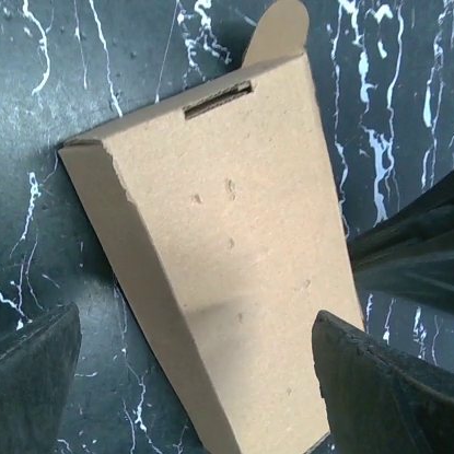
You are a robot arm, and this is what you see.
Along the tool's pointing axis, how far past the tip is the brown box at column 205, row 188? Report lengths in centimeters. 3.7
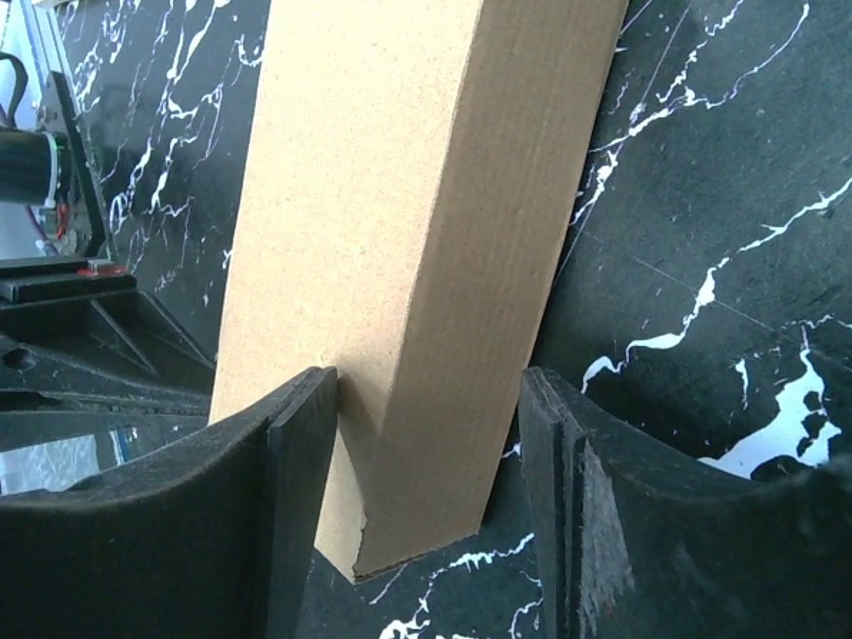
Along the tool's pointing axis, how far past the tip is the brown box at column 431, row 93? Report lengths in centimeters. 3.7
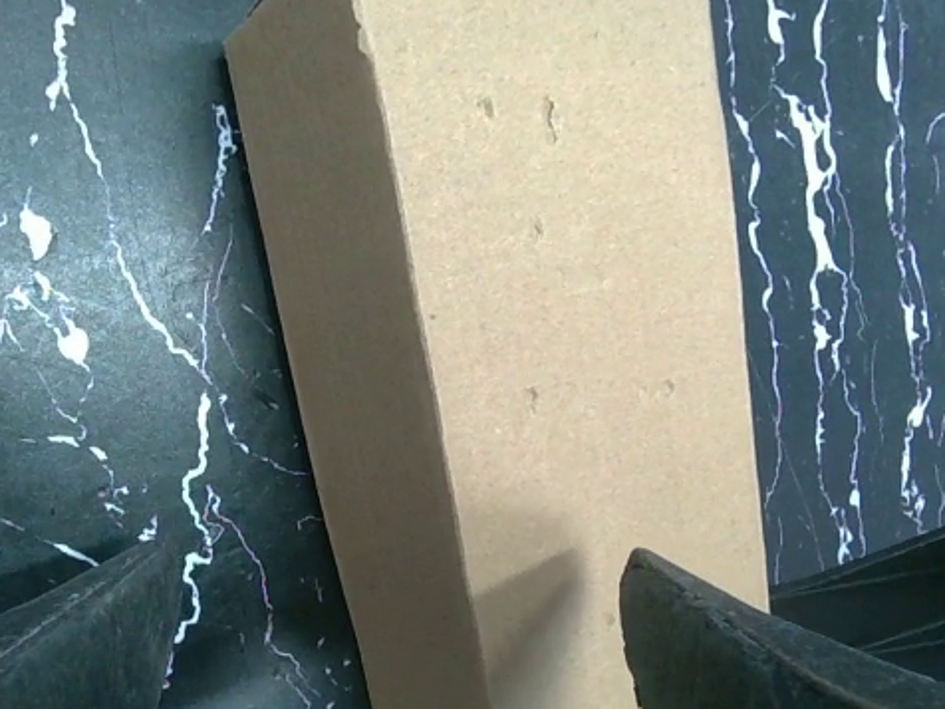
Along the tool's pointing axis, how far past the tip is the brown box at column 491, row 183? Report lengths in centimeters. 4.7
